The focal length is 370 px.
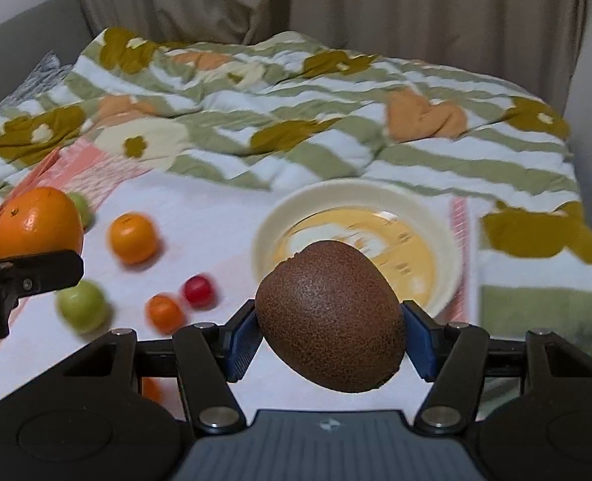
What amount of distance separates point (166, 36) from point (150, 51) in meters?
0.40

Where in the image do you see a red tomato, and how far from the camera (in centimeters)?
(199, 290), 34.1 centimeters

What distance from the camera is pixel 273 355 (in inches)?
12.33

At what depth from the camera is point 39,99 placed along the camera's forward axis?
1012mm

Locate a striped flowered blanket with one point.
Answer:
(323, 119)

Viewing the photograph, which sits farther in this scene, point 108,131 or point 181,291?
point 108,131

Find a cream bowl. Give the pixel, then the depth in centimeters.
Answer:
(303,215), 40.9 centimeters

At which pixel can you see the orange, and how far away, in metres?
[38, 223], 0.153 metres

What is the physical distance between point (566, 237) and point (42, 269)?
0.61m

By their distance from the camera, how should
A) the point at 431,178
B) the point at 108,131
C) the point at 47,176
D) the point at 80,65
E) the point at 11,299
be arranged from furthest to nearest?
the point at 80,65 > the point at 108,131 > the point at 431,178 > the point at 47,176 > the point at 11,299

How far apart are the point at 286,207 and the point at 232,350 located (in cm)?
30.0

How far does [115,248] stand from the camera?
1.224 ft

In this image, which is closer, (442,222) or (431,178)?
(442,222)

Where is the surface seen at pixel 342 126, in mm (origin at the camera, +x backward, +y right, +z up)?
(-797, 99, 248)

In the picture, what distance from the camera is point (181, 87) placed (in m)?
1.04

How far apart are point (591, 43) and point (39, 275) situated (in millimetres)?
1338

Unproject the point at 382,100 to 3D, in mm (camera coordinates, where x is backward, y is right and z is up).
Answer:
(-861, 208, 340)

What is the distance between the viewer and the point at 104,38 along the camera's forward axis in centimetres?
107.5

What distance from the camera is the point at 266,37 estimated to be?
134.4cm

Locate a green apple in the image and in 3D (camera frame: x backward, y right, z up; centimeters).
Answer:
(83, 305), at (-31.1, -20.0, -6.3)

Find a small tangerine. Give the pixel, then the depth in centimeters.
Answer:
(165, 313), 31.9 centimeters

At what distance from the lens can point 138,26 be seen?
4.585ft

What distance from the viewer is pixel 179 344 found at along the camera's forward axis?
0.09 meters
